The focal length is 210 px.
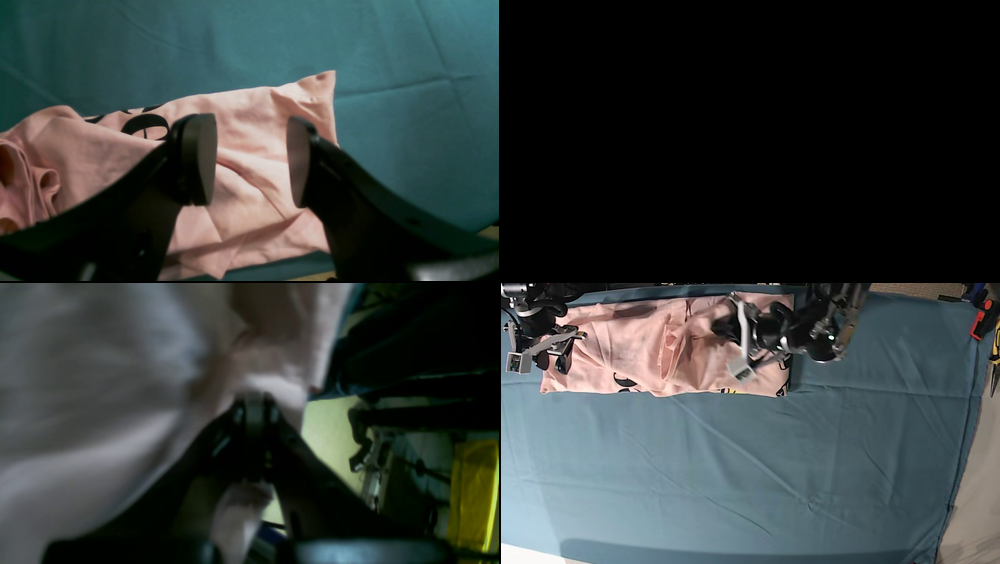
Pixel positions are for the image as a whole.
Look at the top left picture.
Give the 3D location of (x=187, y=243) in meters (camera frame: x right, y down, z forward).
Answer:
(-0.050, 0.081, 0.168)

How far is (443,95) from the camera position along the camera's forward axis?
254 mm

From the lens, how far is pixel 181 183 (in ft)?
0.279

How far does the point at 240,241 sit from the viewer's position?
188 millimetres

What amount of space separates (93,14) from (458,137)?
0.449 meters

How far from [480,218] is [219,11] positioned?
0.374 metres

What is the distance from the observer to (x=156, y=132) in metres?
0.201

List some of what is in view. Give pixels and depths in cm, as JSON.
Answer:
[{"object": "black lettering", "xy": [144, 123], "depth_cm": 20.2}]

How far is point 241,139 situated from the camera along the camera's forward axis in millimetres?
204

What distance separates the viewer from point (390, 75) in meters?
0.255

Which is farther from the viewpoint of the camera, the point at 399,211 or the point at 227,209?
the point at 227,209

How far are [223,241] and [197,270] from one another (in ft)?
0.128

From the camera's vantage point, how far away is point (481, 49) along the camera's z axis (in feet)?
0.896

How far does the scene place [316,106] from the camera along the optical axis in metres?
0.191

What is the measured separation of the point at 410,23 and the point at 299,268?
12.81 inches

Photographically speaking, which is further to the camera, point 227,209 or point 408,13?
point 408,13

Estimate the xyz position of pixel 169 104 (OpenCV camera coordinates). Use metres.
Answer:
(-0.079, -0.035, 0.208)

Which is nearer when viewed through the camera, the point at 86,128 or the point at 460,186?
the point at 86,128
